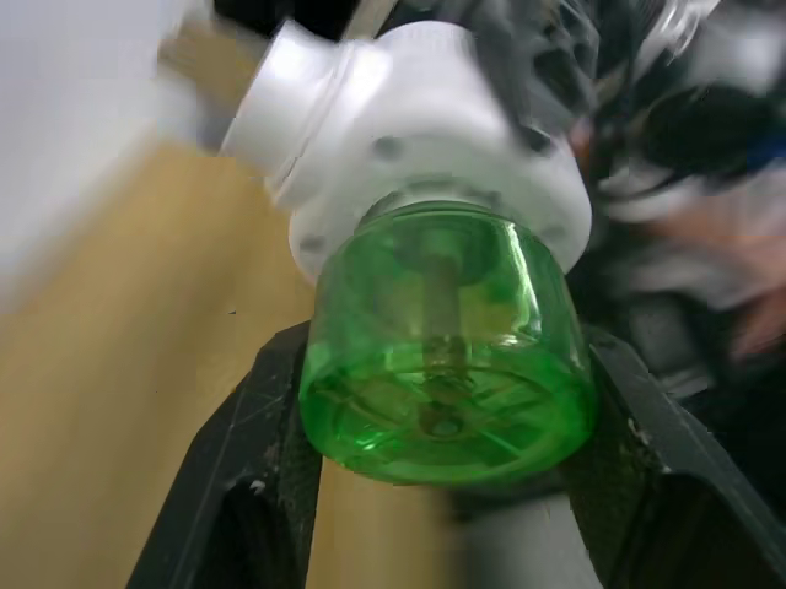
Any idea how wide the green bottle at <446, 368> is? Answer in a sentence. In reality, the green bottle at <446, 368> is 4 centimetres wide.
